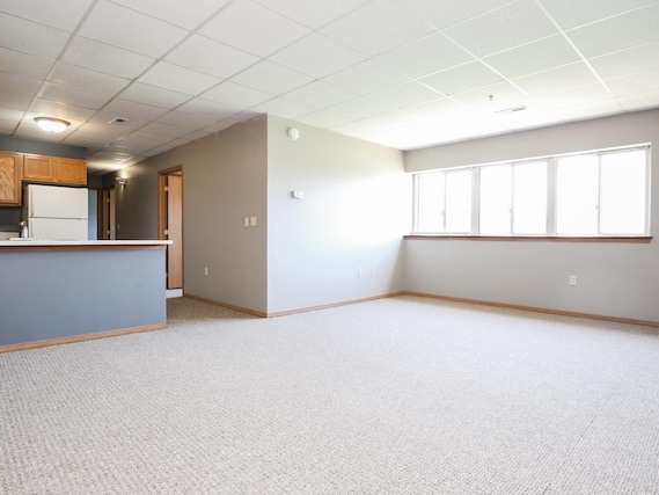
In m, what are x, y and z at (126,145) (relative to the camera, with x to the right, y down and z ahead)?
(-3.31, -1.66, 6.31)

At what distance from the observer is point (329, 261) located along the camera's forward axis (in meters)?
5.44

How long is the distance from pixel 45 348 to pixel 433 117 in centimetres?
479

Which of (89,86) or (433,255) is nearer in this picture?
(89,86)

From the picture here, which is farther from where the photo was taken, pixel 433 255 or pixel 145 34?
pixel 433 255

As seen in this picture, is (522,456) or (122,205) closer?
(522,456)

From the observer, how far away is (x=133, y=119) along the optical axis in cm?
492

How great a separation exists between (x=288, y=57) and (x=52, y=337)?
3.31 metres

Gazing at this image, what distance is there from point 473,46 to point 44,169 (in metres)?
6.23

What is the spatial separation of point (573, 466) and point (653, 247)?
12.9 feet

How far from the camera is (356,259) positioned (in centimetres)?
583

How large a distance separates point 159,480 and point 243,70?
3.13 metres

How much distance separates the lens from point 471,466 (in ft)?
5.65

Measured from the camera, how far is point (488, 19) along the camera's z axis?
2.65 m

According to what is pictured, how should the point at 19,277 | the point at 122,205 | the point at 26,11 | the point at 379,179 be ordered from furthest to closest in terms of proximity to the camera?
the point at 122,205 → the point at 379,179 → the point at 19,277 → the point at 26,11

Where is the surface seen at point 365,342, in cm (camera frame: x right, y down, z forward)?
(34, 90, 372)

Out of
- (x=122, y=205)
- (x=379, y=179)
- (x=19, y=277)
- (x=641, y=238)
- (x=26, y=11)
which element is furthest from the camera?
(x=122, y=205)

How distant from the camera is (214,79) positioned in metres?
3.65

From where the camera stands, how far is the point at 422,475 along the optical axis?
165 centimetres

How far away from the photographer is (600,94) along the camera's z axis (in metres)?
4.05

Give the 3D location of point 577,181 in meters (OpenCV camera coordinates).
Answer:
(3.26, -0.87, 5.17)

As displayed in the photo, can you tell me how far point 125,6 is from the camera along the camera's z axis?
98.0 inches

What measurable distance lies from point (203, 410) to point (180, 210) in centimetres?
560
